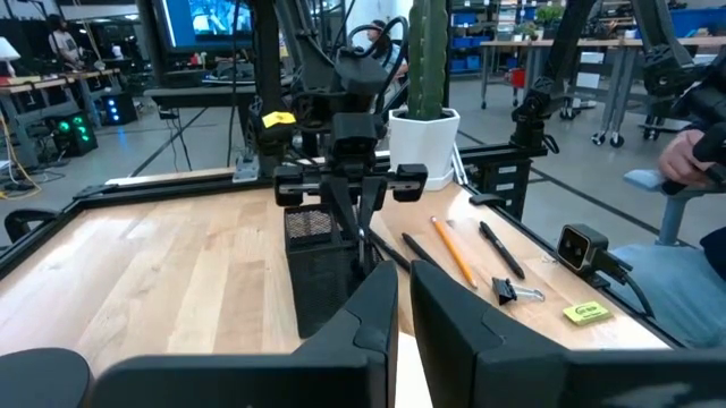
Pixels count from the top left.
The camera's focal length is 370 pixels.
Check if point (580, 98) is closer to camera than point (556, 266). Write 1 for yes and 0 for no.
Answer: 0
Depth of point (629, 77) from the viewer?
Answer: about 3.503 m
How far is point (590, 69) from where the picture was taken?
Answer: about 4.227 m
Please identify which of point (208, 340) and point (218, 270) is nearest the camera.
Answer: point (208, 340)
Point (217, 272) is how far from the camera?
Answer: about 0.479 m
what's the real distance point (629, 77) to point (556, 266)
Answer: about 4.041 m
